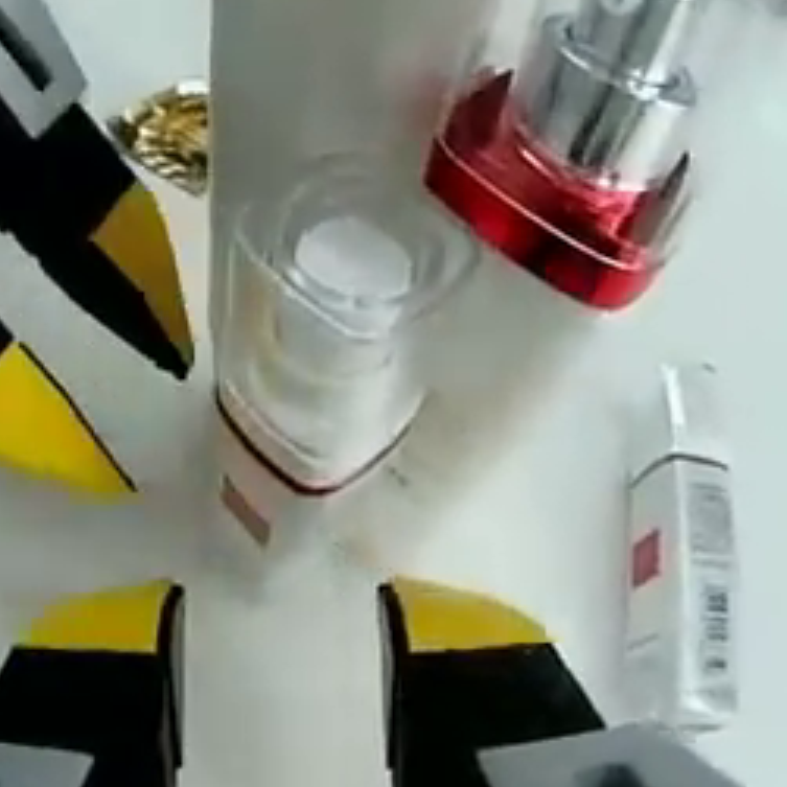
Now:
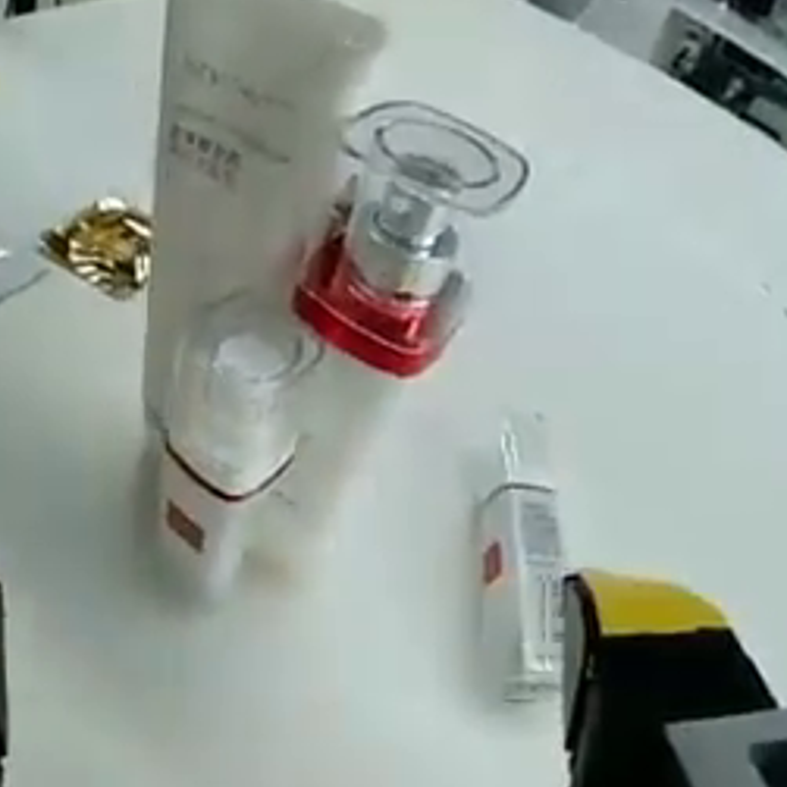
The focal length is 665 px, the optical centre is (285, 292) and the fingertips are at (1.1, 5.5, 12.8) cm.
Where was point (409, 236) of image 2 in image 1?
[628, 65]
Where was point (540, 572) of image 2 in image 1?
[703, 573]
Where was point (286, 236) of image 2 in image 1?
[417, 58]
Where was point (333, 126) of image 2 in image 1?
out of view
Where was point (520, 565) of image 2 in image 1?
[682, 562]
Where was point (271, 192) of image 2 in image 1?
out of view
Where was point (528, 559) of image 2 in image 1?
[692, 556]
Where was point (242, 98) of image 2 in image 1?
out of view
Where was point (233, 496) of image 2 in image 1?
[318, 489]
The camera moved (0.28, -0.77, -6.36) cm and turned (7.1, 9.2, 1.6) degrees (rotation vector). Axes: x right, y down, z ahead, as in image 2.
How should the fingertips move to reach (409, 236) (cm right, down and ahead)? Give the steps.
Same point in image 1: (628, 65)
Lens distortion: too large to triangulate
Depth by eye: about 14.3 cm
Right of the camera = (x - centre x) * depth / focal length = (409 - 285) * 14.3 / 665 = 2.7 cm
Down from the camera = (y - centre y) * depth / focal length = (236 - 292) * 14.3 / 665 = -1.2 cm
Offset = (right, down, depth) - fingertips = (2.7, -1.2, 14.3) - (1.1, 5.5, 12.8) = (1.6, -6.7, 1.5) cm
Between the fingers? no
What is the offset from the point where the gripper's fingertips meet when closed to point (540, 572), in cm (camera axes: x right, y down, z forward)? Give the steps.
Same point in image 1: (703, 573)
Lens distortion: too large to triangulate
Depth by eye: about 21.5 cm
Right of the camera: about 9.4 cm
Down from the camera: about 10.2 cm
Offset = (right, down, depth) - fingertips = (9.4, 10.2, 21.5) - (1.1, 5.5, 12.8) = (8.3, 4.7, 8.7) cm
Between the fingers? no
